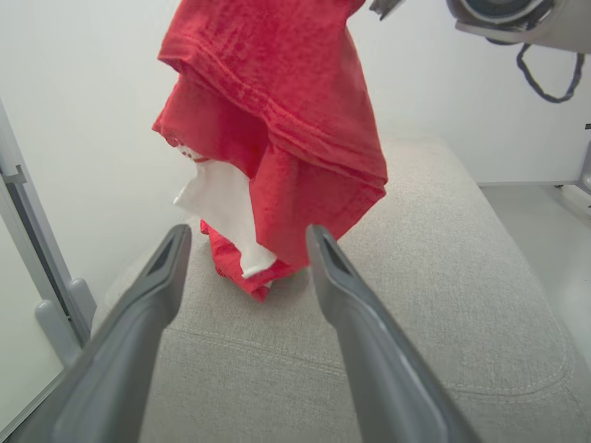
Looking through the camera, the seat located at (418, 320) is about eleven inches away.
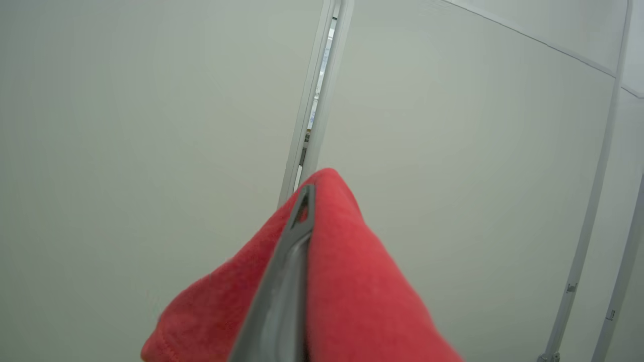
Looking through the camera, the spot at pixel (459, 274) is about thirty inches away.
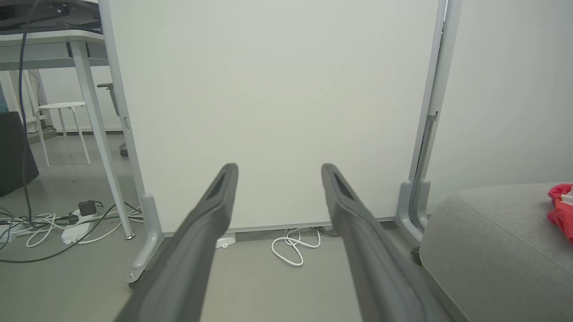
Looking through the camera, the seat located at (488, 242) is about seventeen inches away.
